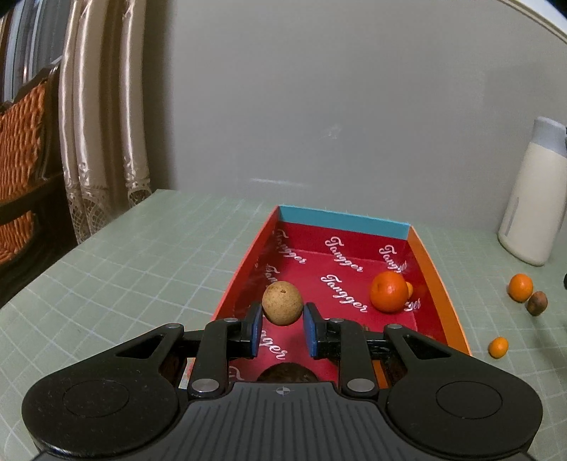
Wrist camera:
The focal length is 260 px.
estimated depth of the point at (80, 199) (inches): 17.3
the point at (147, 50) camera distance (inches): 16.3
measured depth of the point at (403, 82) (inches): 14.5
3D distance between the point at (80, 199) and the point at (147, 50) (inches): 14.4
